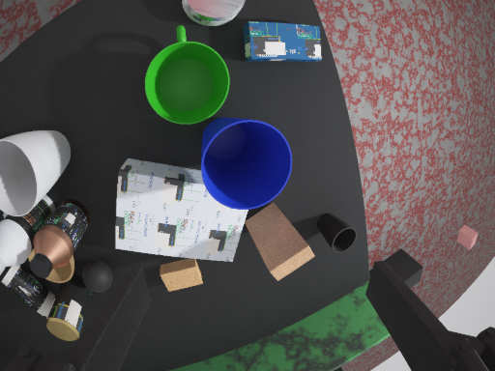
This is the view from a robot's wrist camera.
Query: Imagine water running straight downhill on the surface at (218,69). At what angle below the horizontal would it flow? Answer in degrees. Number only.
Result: 84
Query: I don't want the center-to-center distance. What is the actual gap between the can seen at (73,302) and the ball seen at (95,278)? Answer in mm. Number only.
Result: 24
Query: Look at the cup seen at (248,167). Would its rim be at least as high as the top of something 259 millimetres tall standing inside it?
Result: no
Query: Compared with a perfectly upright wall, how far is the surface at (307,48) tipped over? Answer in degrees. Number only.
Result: 90
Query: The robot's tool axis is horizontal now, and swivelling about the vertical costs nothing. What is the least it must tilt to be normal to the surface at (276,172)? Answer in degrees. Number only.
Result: 5
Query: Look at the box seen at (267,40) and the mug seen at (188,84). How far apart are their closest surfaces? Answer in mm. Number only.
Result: 50
